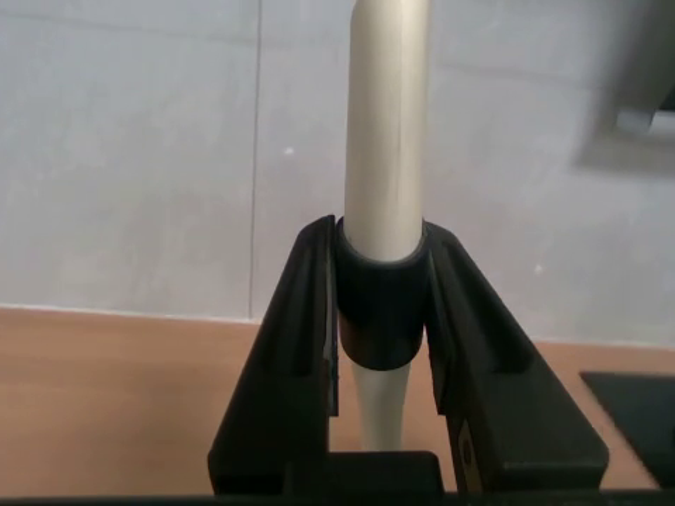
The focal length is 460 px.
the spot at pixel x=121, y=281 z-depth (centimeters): 70.3
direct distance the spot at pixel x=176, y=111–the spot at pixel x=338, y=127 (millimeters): 205
